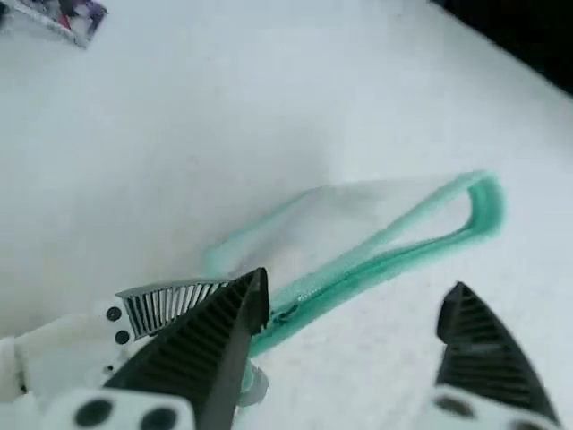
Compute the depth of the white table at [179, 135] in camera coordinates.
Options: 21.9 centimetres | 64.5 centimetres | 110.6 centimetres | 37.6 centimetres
37.6 centimetres
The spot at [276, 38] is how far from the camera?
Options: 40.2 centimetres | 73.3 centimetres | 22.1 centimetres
40.2 centimetres
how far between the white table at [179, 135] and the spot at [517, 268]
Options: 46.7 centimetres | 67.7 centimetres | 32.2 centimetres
32.2 centimetres
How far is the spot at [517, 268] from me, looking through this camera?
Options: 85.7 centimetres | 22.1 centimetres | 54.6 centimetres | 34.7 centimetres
34.7 centimetres
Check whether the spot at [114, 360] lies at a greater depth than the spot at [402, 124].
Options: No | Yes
No
